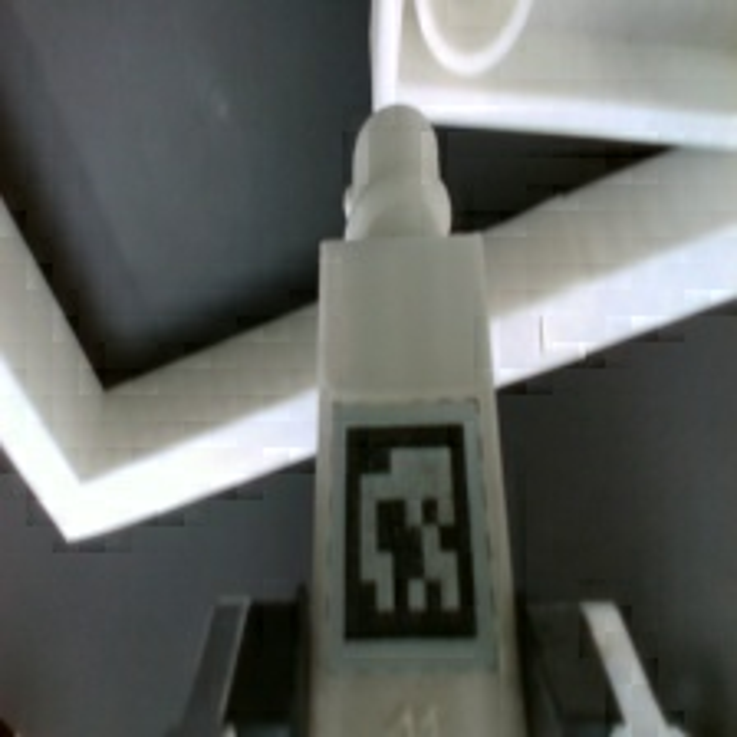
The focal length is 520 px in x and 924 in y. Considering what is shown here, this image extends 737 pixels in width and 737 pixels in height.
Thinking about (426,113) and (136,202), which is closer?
(426,113)

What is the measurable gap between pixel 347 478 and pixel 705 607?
0.341 m

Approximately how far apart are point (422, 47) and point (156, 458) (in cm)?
13.7

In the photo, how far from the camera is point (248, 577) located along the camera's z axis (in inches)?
11.73

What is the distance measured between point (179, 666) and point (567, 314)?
0.273m

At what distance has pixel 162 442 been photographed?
20.9 centimetres

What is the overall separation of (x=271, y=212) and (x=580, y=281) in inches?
4.52

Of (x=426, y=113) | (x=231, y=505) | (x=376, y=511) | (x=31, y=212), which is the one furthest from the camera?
(x=231, y=505)

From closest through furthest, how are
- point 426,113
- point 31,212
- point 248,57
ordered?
point 426,113
point 248,57
point 31,212

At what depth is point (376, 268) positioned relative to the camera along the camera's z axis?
8.7cm

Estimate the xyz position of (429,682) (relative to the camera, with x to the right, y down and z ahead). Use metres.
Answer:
(0.007, 0.024, 0.070)

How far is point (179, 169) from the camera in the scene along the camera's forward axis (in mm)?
192

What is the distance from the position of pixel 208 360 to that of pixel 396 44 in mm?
121

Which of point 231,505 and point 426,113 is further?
point 231,505

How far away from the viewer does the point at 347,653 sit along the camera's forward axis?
71mm

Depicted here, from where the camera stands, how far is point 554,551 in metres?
0.300

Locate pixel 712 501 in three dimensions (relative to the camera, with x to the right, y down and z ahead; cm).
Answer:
(18.6, 4.3, 28.6)

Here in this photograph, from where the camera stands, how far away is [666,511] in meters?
0.288

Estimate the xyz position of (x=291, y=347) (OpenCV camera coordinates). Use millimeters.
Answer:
(-34, -4, 211)

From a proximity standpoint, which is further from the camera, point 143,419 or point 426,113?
point 143,419

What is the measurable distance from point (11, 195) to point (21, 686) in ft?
0.760

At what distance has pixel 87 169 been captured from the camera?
0.191m

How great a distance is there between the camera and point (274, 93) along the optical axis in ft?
0.595
